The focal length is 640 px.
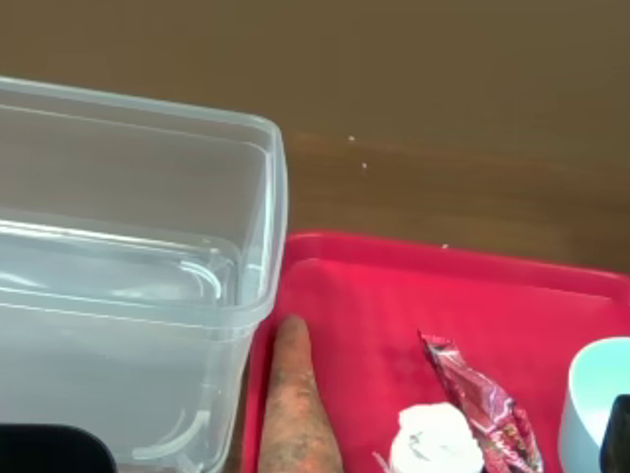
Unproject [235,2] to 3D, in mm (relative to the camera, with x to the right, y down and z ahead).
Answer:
(-70, -205, 547)

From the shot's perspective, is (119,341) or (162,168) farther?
(162,168)

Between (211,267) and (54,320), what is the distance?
0.182 metres

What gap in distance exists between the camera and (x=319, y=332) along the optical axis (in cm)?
37.9

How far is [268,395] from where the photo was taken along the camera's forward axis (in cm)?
30.5

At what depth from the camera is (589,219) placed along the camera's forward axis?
0.580m

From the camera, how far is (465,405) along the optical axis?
1.089 ft

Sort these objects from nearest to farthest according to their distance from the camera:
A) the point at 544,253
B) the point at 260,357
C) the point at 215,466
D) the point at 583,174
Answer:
the point at 215,466 → the point at 260,357 → the point at 544,253 → the point at 583,174

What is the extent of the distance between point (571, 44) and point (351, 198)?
27.6cm

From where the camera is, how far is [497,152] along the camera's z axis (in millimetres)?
665

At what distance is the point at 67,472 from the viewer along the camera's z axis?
243 mm

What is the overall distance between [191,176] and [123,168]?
0.042 meters

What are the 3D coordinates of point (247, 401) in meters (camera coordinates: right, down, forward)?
(-0.033, 0.078, 0.310)

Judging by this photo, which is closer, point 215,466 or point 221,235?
point 215,466

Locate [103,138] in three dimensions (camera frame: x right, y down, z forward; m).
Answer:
(-0.124, -0.057, 0.368)

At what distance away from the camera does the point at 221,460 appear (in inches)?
11.14

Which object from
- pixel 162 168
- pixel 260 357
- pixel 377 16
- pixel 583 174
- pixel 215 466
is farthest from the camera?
pixel 583 174

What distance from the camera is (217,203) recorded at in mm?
393

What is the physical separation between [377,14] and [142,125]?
0.954 ft

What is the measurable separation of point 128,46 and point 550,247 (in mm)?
400

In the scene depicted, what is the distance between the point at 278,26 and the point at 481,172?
24.0 centimetres

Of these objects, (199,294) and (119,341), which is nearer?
(119,341)

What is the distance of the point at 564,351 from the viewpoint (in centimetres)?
40.6
